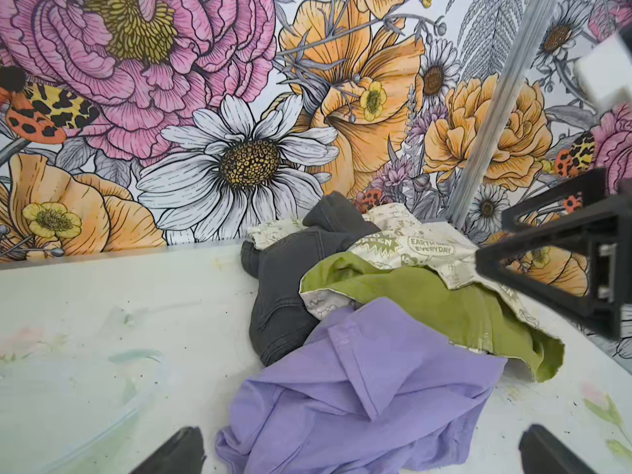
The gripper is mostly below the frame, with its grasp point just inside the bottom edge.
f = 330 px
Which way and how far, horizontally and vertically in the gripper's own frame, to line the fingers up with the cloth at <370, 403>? Right: 0.3 inches, then down: 6.6 inches
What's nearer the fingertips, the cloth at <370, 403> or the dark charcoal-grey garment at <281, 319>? The cloth
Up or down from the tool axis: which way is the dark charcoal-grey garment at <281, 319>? Down
